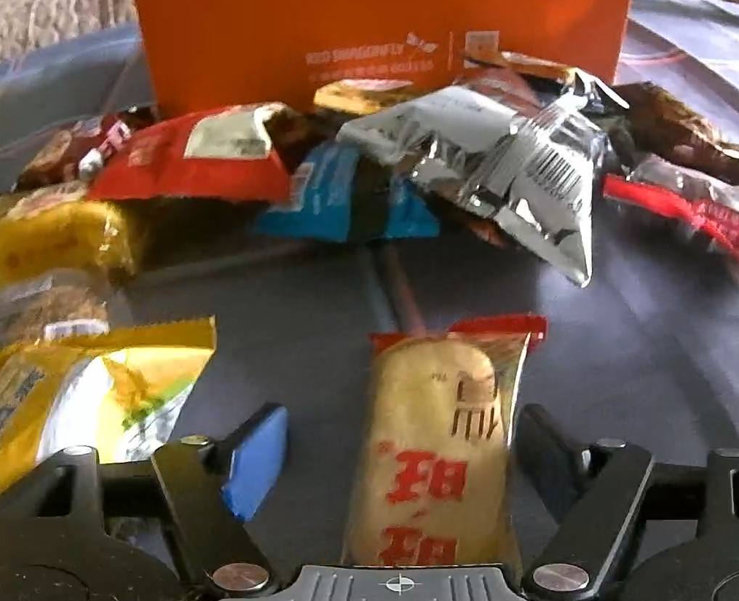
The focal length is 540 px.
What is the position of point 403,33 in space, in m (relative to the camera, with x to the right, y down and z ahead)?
(0.017, -0.143, 0.267)

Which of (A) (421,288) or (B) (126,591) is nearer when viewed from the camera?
(B) (126,591)

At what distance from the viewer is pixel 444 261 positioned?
0.214 metres

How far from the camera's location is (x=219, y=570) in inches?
2.48

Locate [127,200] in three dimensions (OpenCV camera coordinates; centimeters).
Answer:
(-9.9, -4.0, 20.4)

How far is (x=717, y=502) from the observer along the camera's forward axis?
69 millimetres

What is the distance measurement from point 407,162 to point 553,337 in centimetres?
8.0

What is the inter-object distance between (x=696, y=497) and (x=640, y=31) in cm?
47.0

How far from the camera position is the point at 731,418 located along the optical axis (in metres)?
0.156

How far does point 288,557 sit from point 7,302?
0.456ft

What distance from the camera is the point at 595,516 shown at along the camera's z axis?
0.072 m

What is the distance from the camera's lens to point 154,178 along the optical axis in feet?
0.655

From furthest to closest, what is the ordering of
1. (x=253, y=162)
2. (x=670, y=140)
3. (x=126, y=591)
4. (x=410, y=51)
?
(x=410, y=51), (x=670, y=140), (x=253, y=162), (x=126, y=591)

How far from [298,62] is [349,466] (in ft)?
0.696

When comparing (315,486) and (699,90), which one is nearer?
(315,486)

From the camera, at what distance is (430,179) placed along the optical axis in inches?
7.15

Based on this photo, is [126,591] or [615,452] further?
[615,452]

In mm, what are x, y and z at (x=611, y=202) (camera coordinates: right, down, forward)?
(115, -46, 237)

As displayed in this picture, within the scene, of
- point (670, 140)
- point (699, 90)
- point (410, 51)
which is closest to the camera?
point (670, 140)

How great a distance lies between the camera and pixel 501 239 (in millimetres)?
191

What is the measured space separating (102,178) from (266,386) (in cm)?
11.5

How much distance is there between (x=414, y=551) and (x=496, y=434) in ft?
0.101

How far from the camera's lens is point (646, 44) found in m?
0.391
